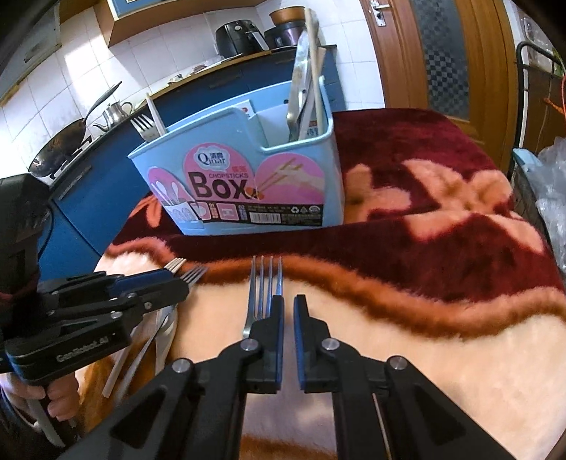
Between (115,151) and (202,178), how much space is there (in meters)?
0.628

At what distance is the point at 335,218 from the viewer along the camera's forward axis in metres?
0.181

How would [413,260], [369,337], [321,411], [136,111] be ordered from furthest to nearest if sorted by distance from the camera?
[136,111] > [413,260] > [369,337] > [321,411]

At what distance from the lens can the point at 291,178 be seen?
0.505 feet

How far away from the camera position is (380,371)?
0.202ft

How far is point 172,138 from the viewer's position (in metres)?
0.145

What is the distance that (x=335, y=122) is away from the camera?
0.350 m

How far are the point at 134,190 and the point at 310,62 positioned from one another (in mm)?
712

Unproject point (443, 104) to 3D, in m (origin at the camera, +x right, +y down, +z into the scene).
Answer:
(0.892, -0.730, 0.851)

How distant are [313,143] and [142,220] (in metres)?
0.319

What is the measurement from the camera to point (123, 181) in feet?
1.910

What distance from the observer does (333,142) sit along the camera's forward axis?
0.152m

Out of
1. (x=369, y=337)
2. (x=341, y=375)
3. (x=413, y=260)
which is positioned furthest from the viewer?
(x=413, y=260)

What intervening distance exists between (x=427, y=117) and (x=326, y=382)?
418mm

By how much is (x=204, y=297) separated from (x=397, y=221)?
16.5 cm

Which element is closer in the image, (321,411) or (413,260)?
(321,411)

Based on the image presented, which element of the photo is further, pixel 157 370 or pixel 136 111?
pixel 136 111

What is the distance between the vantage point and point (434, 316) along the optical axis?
3.92 inches

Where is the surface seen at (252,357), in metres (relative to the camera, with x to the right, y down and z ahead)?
(-0.011, 0.046, 0.070)

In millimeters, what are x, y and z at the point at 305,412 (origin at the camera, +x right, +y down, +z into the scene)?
(12, 95, 87)

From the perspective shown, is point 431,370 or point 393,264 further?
point 393,264

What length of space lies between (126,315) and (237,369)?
0.078 m

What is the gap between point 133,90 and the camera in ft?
2.637
